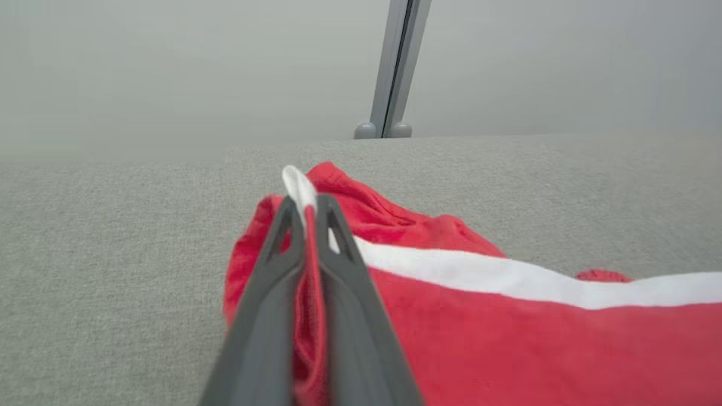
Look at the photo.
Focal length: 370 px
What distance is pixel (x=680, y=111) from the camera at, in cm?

Approximately 83.4 cm.

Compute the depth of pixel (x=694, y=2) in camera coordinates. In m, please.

Depth: 0.679 m.

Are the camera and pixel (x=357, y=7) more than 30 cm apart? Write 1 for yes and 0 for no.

1

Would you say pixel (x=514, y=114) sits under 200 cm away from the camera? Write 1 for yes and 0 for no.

1

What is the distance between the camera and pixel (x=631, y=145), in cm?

42.4 cm, roughly.

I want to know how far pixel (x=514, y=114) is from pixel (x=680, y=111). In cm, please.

Roughly 39.3 cm in a straight line.

